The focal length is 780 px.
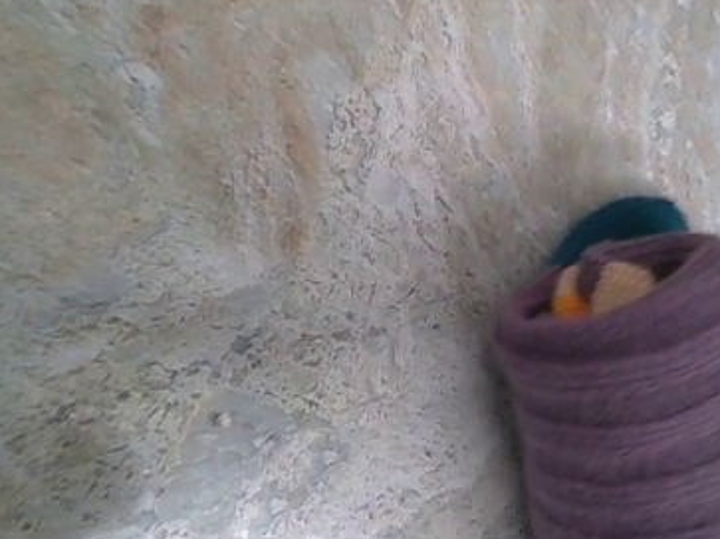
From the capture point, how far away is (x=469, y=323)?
139mm

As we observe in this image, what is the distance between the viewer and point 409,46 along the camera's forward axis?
0.414 feet

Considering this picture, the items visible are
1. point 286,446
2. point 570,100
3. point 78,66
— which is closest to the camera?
point 78,66

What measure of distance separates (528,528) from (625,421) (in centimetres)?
4.6

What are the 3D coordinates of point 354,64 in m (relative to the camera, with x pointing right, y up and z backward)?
(-0.001, 0.031, -0.122)

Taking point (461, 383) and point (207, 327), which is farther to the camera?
point (461, 383)

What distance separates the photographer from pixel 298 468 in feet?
0.409

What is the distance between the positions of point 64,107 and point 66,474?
0.157 ft

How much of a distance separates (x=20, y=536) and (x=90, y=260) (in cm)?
3.8

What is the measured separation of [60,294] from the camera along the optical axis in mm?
104

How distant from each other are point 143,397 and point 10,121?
3.9cm

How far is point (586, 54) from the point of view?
0.146 metres

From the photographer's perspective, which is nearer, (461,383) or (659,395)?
(659,395)

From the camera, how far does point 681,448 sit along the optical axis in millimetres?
118

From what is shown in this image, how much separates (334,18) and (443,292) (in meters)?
0.048

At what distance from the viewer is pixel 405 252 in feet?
0.428

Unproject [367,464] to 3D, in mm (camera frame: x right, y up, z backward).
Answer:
(1, -33, -132)

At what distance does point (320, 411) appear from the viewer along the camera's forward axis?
4.94 inches

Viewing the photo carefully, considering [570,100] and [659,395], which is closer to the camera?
[659,395]

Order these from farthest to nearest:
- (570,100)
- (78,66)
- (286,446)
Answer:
(570,100)
(286,446)
(78,66)

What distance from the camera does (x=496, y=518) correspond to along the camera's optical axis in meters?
0.149

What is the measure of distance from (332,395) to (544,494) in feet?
0.139

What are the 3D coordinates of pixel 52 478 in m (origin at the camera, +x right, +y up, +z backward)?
(-0.041, -0.028, -0.106)
